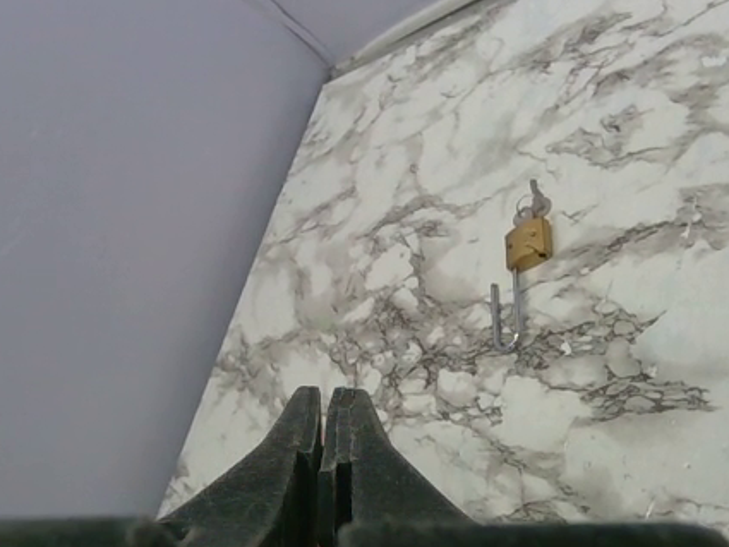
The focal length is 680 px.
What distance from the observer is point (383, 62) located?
72.6cm

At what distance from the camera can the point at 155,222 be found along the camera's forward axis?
0.736 m

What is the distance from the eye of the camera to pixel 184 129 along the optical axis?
75.6 centimetres

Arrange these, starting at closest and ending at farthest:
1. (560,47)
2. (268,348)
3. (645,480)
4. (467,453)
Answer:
(645,480), (467,453), (560,47), (268,348)

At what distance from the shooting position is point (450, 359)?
1.462ft

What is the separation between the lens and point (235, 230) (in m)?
0.788

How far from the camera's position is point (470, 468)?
391 mm

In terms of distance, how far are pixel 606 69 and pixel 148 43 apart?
1.626 feet

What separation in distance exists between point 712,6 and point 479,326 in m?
0.232

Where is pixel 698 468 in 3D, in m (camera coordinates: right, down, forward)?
(0.147, 0.086, 0.290)

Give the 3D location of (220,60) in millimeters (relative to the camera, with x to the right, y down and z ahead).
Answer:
(-163, -240, 780)

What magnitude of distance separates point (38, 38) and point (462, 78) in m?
0.418

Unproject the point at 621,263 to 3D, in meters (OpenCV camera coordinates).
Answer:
(0.141, -0.005, 0.372)

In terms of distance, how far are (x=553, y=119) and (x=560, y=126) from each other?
0.43 inches

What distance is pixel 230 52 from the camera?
2.586 feet

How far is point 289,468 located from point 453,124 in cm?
50.0

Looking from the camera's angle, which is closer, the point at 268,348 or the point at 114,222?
the point at 268,348

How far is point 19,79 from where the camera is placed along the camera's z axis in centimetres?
66.2

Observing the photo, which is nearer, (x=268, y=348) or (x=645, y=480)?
(x=645, y=480)

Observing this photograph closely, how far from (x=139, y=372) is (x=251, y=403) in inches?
6.36

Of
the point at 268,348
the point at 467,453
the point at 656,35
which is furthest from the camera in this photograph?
the point at 268,348

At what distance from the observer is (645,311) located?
34.7 cm

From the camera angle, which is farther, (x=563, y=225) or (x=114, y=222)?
(x=114, y=222)
